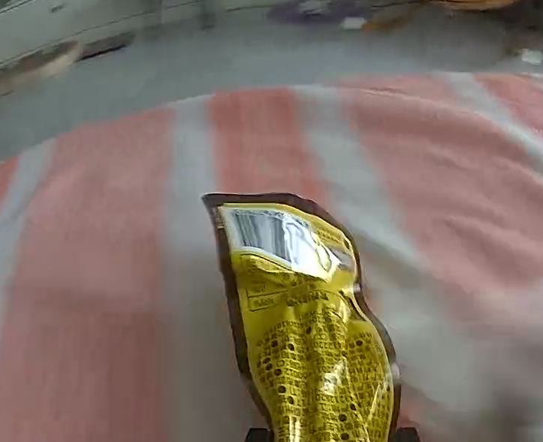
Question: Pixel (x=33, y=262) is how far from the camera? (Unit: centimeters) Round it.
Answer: 20 cm

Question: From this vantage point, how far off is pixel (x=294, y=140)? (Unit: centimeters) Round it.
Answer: 24 cm

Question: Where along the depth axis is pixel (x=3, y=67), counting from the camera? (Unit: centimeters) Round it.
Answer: 220 cm

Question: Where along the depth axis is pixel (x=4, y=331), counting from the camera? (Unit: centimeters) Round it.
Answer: 17 cm

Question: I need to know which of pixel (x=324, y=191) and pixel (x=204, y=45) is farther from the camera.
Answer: Pixel (x=204, y=45)

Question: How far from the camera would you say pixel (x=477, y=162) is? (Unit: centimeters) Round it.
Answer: 22 cm

